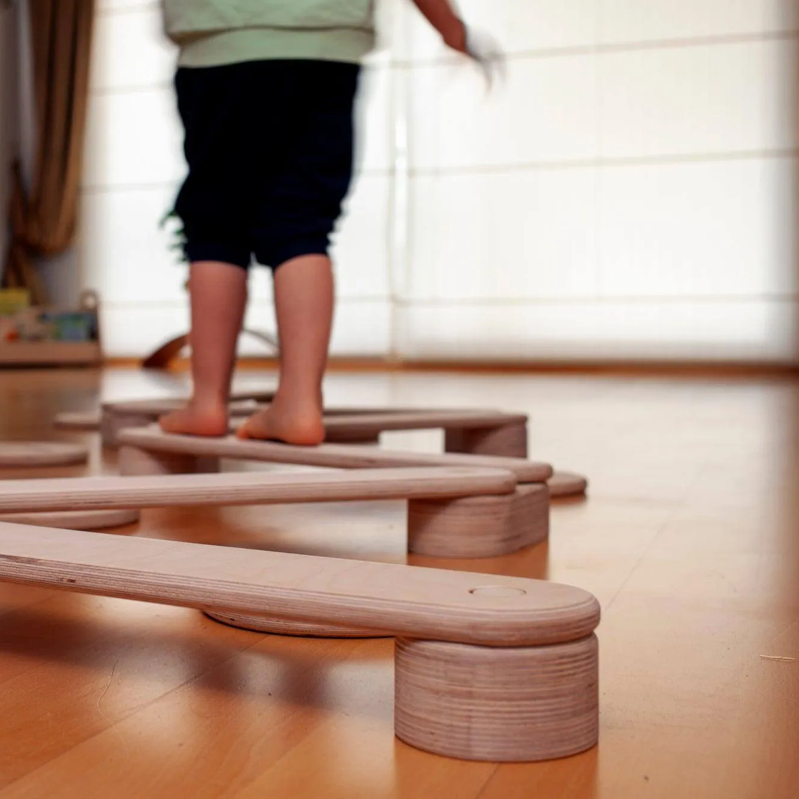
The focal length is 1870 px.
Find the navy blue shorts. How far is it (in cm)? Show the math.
Location: (265, 159)
Opposite edges: (234, 262), (294, 60)
Apparent span = sqrt((294 - 234)^2 + (262 - 60)^2) = 211 px
True span: about 24.0 cm
Depth = focal length * true span / apparent span = 1870 * 24.0 / 211 = 212.7 cm
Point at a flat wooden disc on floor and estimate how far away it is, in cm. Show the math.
Location: (290, 627)
Opposite edges: (204, 613), (386, 637)
Apparent span = sqrt((386 - 204)^2 + (637 - 613)^2) = 184 px
True span: about 13.5 cm
Depth = focal length * true span / apparent span = 1870 * 13.5 / 184 = 137.2 cm
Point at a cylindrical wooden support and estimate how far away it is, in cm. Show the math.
Location: (495, 699)
Opposite edges: (394, 695), (596, 702)
Apparent span = sqrt((596 - 394)^2 + (702 - 695)^2) = 202 px
True span: about 12.3 cm
Depth = focal length * true span / apparent span = 1870 * 12.3 / 202 = 113.9 cm
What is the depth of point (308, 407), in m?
1.99
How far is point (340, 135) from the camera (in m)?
2.15
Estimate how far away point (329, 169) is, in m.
2.15
